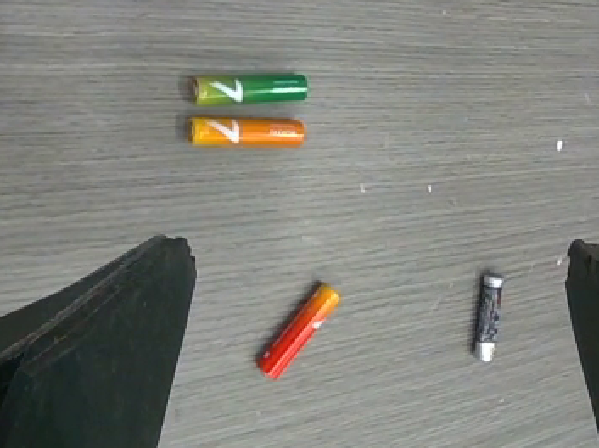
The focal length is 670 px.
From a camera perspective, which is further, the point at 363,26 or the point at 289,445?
the point at 289,445

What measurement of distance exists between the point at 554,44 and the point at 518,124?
0.144ft

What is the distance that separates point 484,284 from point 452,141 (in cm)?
7.2

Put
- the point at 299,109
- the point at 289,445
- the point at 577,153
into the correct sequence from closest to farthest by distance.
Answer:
the point at 299,109
the point at 289,445
the point at 577,153

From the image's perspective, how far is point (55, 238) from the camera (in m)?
0.239

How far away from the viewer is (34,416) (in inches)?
3.61

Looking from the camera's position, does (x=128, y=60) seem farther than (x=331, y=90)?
No

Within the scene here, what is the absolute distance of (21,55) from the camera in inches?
8.77

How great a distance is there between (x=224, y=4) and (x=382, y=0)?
6.7 centimetres

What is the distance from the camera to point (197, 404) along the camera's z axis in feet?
0.897

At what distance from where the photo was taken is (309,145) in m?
0.268

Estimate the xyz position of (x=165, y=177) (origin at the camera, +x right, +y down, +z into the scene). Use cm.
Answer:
(-4.8, -1.7, 24.9)

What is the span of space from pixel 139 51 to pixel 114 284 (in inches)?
5.37

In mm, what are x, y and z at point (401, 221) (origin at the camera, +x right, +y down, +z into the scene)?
(45, -1, 293)

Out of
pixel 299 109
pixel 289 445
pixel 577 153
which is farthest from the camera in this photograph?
pixel 577 153

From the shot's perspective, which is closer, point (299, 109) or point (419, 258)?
point (299, 109)

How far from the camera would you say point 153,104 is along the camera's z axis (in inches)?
9.52

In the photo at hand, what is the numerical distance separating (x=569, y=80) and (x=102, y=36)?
0.218 metres

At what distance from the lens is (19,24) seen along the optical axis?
0.724 feet

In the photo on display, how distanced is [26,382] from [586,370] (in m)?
0.101

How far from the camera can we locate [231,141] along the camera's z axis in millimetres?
246

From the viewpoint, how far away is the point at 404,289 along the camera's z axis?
0.988 feet

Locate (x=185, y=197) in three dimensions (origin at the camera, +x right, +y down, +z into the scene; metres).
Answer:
(-0.041, -0.010, 0.254)
